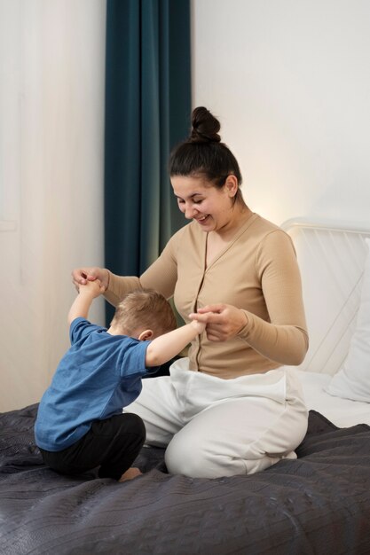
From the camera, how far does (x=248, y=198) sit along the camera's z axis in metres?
3.36

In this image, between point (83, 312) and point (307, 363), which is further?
point (307, 363)

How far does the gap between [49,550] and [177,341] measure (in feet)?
1.63

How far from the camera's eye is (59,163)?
3.16 meters

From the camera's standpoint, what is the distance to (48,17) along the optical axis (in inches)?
119

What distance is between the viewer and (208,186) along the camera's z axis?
6.94ft

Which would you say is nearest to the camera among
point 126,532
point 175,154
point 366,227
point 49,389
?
point 126,532

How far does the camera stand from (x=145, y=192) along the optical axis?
11.1 ft

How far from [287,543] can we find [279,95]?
2085mm

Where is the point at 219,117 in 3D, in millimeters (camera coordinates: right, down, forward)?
(149, -691, 3414)

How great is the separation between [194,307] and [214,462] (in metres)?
0.49

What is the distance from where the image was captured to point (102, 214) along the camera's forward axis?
11.2 feet

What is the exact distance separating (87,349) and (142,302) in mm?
179

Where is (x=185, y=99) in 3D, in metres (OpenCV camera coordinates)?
(0.00, -0.80, 3.54)

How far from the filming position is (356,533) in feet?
5.39

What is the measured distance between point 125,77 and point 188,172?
4.50 feet

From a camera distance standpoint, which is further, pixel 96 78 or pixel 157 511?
pixel 96 78

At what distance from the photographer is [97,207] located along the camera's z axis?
338cm

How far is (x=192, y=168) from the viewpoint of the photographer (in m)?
2.12

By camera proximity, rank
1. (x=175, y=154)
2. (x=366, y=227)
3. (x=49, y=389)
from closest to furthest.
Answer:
(x=49, y=389) → (x=175, y=154) → (x=366, y=227)

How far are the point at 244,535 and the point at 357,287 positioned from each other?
1585mm

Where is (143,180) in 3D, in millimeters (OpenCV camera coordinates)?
(-179, -416, 3393)
